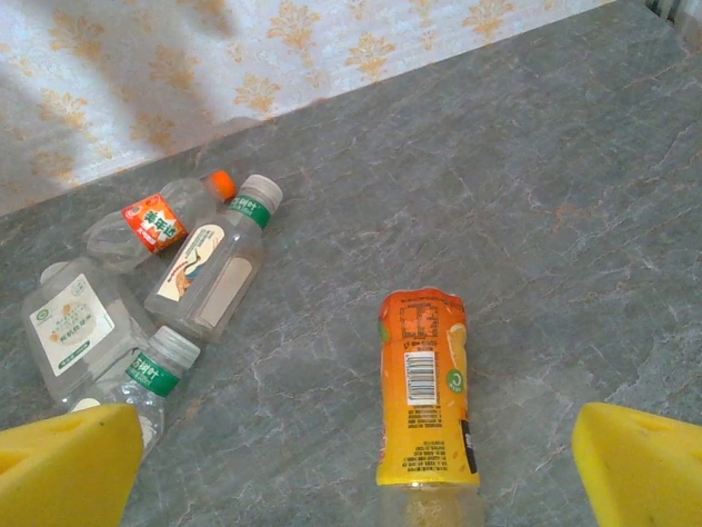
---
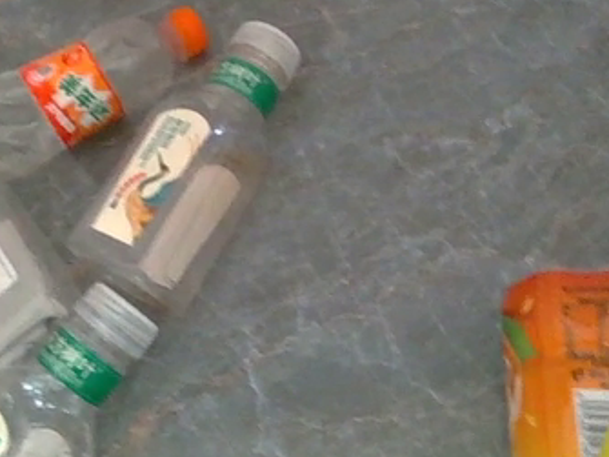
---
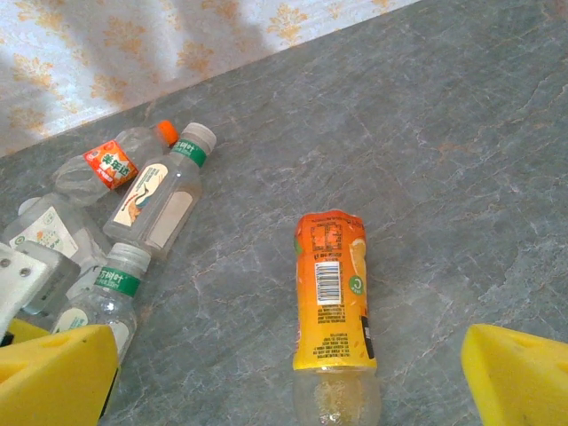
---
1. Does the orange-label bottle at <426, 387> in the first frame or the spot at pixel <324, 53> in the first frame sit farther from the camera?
the spot at pixel <324, 53> in the first frame
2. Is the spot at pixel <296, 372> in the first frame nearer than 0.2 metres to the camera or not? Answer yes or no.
no
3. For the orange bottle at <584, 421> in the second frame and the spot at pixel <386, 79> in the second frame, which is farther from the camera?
the spot at pixel <386, 79> in the second frame
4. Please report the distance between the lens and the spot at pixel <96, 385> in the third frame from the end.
0.346 metres
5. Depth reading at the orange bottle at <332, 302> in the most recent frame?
0.260 metres
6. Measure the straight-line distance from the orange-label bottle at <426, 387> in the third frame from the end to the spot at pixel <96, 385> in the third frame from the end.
0.262 metres
